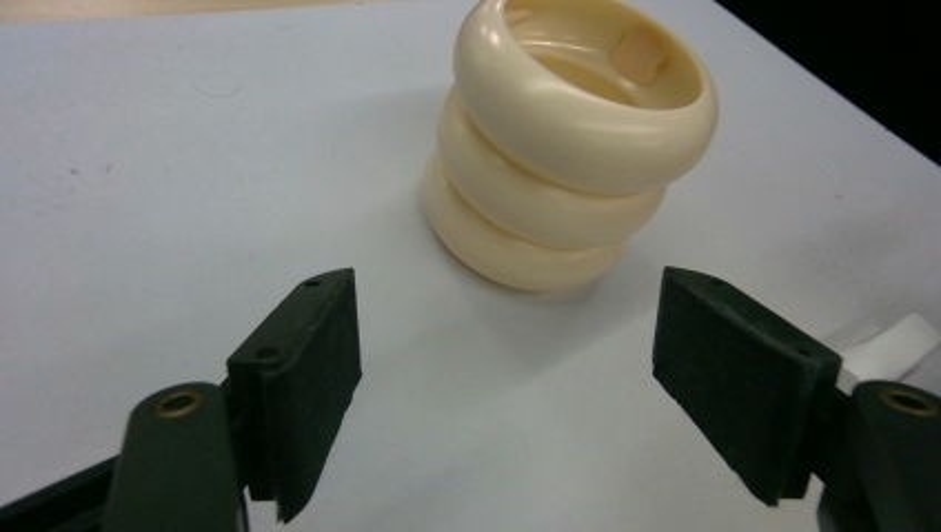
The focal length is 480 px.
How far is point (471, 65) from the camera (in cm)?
16.8
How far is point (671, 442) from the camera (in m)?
0.204
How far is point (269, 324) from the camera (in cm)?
7.8
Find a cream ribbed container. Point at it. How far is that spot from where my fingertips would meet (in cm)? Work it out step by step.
Where the fingertips would meet: pixel (511, 298), depth ≈ 11.4 cm
Cream ribbed container: pixel (575, 125), depth ≈ 15.5 cm
Forward = object depth − fingertip depth = 15.5 − 11.4 = 4.1 cm
Right of the fingertips ≈ 2.4 cm
Down from the fingertips ≈ -5.3 cm
Straight-line distance = √(forward² + right² + down²) = √(4.1² + 2.4² + (-5.3)²) = 7.1 cm
